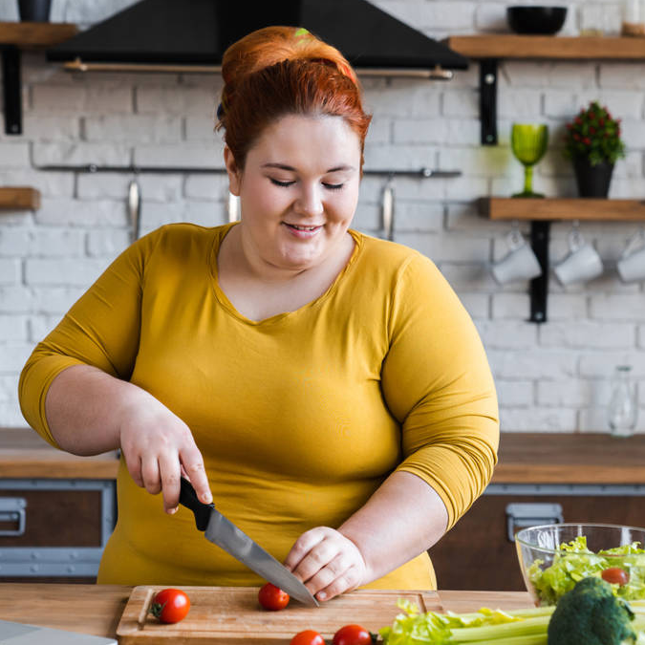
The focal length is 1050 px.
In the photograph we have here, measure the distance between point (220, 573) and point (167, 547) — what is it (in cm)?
9

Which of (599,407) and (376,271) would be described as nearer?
(376,271)

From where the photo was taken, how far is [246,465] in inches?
58.4

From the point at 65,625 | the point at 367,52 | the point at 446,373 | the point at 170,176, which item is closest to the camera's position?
the point at 65,625

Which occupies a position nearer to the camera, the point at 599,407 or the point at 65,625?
the point at 65,625

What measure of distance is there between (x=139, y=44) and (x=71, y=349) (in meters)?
1.18

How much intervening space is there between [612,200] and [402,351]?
5.11 ft

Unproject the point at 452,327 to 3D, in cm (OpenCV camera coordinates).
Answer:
(18, 1, 148)

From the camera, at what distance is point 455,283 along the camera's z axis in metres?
3.02

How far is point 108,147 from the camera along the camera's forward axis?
9.70 feet

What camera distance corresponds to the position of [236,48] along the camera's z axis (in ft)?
4.98

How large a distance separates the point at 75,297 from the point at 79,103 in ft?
1.80

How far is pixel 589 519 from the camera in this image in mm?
2557

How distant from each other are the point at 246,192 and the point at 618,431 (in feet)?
5.93

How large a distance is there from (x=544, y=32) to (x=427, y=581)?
1.83 metres

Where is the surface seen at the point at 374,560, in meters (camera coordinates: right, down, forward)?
(0.07, 0.30, 1.33)

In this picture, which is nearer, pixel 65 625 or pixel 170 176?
pixel 65 625

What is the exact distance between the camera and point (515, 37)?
2802 mm

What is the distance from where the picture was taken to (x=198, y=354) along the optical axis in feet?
4.90

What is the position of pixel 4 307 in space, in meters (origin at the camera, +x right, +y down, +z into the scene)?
(-0.91, -0.04, 2.97)

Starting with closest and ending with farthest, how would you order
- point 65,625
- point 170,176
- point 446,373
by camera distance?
1. point 65,625
2. point 446,373
3. point 170,176

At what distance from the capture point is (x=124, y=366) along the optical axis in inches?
62.8

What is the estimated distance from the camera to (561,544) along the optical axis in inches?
48.4
